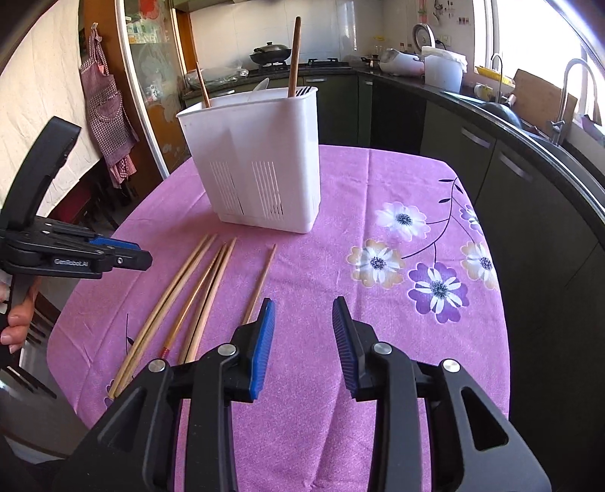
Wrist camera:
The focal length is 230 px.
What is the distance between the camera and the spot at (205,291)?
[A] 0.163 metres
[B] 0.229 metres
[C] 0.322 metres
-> [B] 0.229 metres
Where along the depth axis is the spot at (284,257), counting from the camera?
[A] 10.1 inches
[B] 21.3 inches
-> [A] 10.1 inches
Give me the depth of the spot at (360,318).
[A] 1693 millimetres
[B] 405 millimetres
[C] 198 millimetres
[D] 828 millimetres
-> [C] 198 millimetres
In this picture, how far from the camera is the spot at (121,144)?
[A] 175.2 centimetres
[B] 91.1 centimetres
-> [B] 91.1 centimetres
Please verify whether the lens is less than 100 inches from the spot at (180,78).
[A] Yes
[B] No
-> [A] Yes
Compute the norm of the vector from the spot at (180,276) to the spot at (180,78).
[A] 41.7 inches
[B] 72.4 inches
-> [B] 72.4 inches
